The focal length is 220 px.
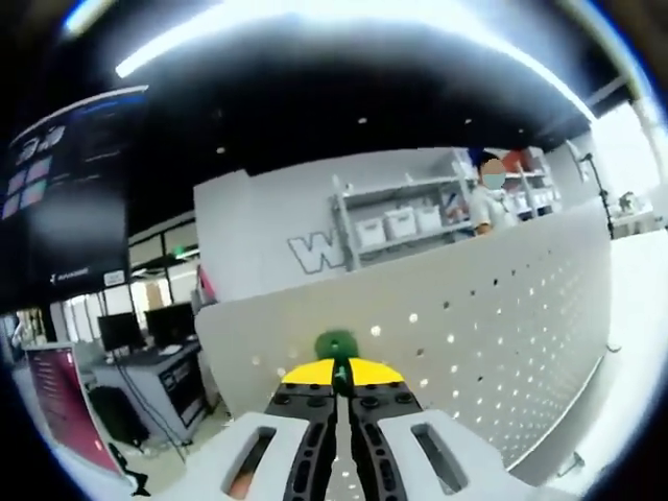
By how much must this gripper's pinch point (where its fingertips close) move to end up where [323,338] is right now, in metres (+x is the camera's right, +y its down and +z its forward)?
(-0.006, -0.001, 0.000)

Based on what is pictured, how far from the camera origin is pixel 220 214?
2457mm

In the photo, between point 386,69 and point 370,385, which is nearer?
point 370,385

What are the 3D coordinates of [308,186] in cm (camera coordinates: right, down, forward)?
(-37.1, -88.8, 274.0)

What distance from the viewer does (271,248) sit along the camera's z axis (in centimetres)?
260.1

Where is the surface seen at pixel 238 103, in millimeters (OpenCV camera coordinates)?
(-914, -1403, 1551)

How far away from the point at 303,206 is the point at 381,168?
1178 millimetres

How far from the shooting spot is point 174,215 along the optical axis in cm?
285.8

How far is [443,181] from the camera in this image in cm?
226.4

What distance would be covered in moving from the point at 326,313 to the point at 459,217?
2855 mm

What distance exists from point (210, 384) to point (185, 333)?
1044mm

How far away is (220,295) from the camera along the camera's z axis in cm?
230.5

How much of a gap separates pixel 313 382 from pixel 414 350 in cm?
7.8

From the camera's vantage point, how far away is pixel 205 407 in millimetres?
1512

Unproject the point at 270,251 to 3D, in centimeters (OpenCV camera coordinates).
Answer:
(-80.0, -5.4, 259.4)

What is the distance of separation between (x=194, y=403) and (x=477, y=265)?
237.7 centimetres

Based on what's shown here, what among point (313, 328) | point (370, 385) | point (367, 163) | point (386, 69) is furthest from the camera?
point (367, 163)

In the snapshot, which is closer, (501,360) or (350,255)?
(501,360)

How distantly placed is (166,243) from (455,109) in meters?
4.826

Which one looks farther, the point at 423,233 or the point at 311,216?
the point at 311,216

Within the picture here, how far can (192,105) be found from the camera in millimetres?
1328

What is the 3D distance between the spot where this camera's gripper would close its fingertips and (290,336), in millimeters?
25

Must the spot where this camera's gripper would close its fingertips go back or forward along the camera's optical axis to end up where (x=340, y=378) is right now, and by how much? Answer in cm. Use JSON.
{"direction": "back", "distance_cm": 2.0}

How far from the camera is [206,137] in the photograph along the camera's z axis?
5.835 feet

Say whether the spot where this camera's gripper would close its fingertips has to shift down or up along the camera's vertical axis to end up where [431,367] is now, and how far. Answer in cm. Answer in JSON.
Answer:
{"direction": "down", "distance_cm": 2.7}

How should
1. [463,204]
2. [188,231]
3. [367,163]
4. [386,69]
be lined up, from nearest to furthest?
1. [386,69]
2. [463,204]
3. [367,163]
4. [188,231]

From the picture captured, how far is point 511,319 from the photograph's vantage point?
139 millimetres
